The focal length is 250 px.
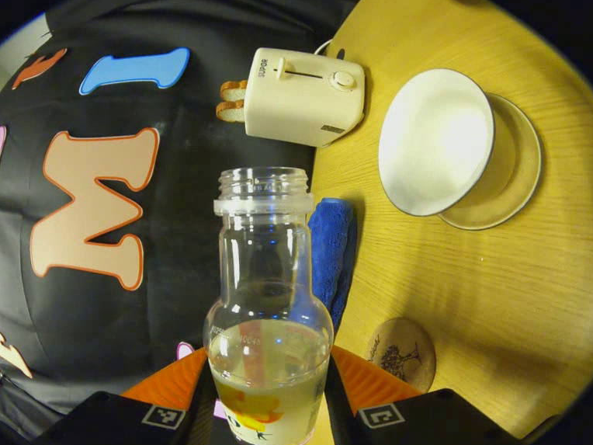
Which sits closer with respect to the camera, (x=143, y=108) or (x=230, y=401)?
(x=230, y=401)

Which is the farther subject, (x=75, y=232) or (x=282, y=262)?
(x=75, y=232)

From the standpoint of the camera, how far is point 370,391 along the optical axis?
79 mm

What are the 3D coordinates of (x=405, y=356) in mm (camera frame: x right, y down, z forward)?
(98, 128, 171)

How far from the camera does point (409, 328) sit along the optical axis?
18.2 cm

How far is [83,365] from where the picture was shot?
0.39 metres

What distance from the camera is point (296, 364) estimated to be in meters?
0.09

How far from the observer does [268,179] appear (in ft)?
0.30

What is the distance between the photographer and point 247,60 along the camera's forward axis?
517mm

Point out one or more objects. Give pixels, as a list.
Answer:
- table [505, 302]
- water bottle [267, 325]

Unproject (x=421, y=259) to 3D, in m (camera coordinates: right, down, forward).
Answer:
(0.110, 0.034, 0.197)

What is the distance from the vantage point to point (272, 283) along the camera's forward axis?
3.70 inches

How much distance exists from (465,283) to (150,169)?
561 mm

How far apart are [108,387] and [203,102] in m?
0.94

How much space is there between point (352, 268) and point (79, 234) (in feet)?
1.80

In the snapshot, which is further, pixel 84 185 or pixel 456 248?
pixel 84 185

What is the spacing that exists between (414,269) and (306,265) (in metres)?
0.14

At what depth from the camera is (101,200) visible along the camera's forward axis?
0.41 meters
